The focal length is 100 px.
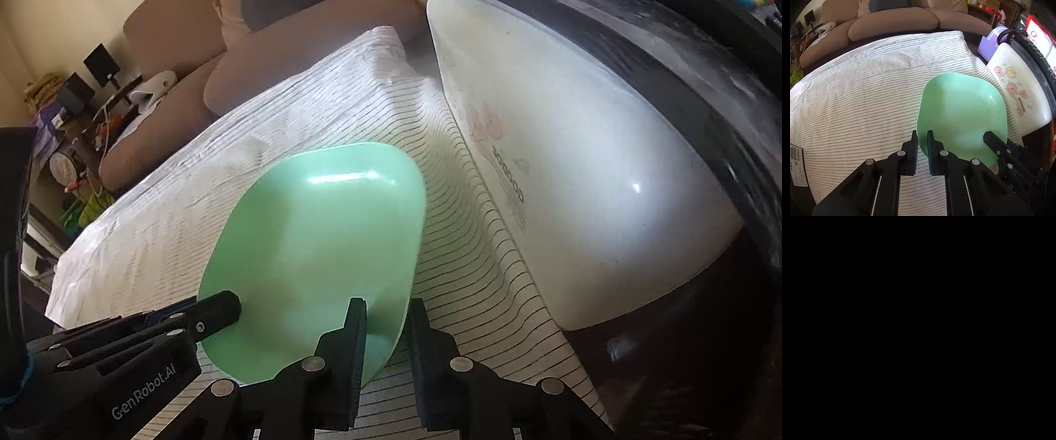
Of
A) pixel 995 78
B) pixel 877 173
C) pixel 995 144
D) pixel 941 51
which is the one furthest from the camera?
pixel 941 51

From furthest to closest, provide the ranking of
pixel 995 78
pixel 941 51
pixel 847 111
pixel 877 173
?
pixel 941 51
pixel 995 78
pixel 847 111
pixel 877 173

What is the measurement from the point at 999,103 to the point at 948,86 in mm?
90

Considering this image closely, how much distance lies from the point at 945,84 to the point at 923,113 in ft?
0.185

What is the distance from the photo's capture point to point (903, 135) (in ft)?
0.408

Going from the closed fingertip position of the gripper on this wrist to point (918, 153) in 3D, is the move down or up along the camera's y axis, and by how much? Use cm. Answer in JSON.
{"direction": "down", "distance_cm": 2.2}

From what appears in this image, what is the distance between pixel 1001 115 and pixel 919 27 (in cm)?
70.1

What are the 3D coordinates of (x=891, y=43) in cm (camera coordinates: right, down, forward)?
(-6.9, -14.3, 19.0)

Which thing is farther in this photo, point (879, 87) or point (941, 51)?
point (941, 51)

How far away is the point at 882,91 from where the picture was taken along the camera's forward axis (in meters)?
0.152

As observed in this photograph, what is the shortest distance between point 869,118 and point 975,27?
1004 millimetres

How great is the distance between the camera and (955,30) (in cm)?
19.2

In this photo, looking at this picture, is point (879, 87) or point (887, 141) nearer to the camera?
point (887, 141)

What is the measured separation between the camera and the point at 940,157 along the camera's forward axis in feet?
0.236

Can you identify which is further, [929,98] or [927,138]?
[929,98]

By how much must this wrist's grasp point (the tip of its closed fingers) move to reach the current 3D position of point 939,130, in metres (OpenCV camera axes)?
(0.023, -0.004, 0.000)

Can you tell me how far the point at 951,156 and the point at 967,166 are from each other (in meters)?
0.015

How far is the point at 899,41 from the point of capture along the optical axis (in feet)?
0.627

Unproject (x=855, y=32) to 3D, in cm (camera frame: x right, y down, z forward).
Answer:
(-44.1, -49.4, 42.9)

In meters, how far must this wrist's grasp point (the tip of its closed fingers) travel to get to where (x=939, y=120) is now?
0.029

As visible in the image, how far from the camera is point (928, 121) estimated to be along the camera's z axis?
0.430 ft

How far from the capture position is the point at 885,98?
147 mm

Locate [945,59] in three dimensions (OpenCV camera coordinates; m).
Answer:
(0.047, -0.095, 0.185)

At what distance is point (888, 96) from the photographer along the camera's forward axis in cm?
14.9

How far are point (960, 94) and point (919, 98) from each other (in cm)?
6.4

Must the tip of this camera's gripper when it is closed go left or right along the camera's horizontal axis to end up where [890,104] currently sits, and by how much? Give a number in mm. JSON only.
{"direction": "left", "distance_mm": 45}

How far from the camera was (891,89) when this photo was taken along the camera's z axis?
6.10 inches
